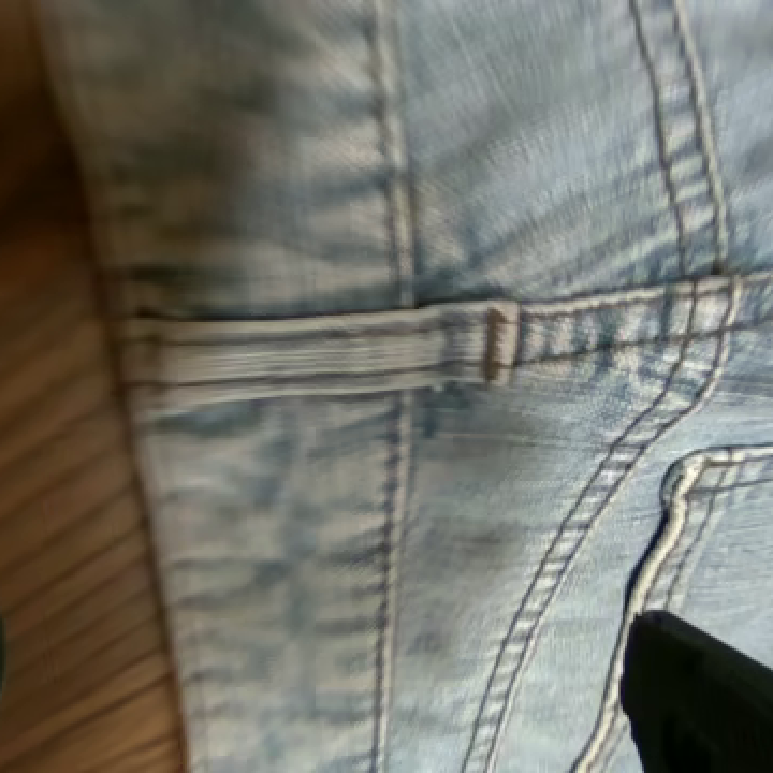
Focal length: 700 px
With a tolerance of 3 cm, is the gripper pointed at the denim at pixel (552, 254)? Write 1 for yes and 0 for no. 0
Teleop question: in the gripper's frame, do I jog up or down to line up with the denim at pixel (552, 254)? up
